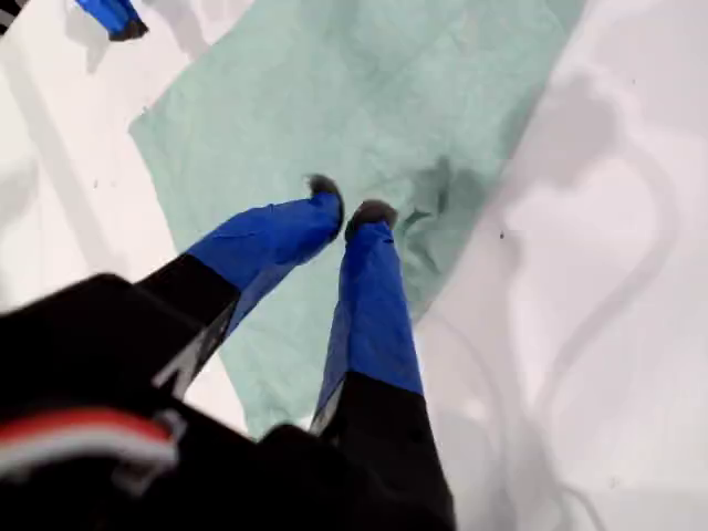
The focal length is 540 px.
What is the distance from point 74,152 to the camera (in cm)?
54.8

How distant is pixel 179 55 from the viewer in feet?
1.55

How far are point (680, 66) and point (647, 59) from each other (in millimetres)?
16

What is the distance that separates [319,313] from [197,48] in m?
0.25

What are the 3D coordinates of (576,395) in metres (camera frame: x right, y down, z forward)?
(0.125, 0.072, 0.303)

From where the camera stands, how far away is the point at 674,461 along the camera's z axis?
0.28 meters

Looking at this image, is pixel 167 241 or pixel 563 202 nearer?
pixel 563 202

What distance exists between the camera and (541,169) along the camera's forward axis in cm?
31.6

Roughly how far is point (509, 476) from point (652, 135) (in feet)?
0.67

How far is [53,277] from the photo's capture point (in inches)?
21.72

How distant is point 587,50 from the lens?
30.0cm

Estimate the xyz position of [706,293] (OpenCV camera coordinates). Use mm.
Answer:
(177, 14, 273)

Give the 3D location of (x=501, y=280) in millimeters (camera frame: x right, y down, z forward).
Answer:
(91, 9, 326)

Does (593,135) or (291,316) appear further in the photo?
(291,316)

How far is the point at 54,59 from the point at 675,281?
1.957ft

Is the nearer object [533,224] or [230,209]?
[533,224]

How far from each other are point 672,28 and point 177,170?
0.37 meters

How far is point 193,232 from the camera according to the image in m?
0.46

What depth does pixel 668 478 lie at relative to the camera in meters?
0.28

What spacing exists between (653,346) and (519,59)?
176 millimetres

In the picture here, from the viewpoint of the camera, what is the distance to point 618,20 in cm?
28.9
